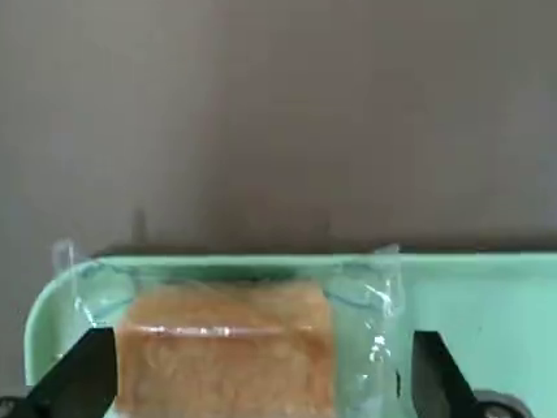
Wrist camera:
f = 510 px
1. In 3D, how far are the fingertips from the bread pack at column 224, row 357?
0.6 inches
